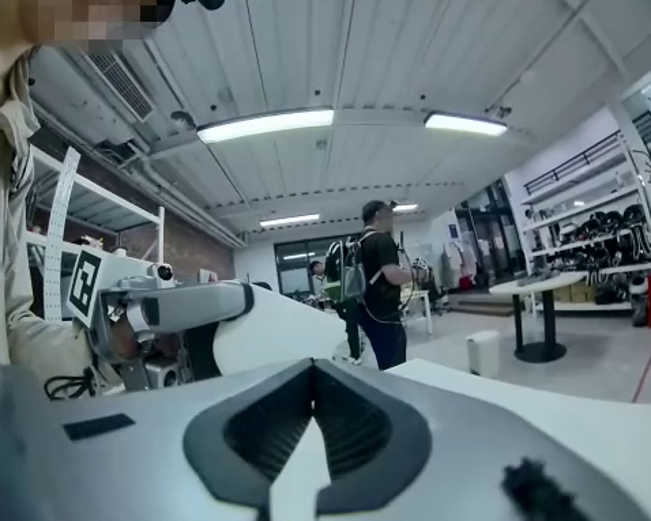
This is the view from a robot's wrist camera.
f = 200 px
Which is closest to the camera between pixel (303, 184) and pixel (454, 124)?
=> pixel (454, 124)
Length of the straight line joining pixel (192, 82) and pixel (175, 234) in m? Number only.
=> 2.13
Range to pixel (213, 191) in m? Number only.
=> 2.91
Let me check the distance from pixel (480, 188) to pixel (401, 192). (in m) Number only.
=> 2.17
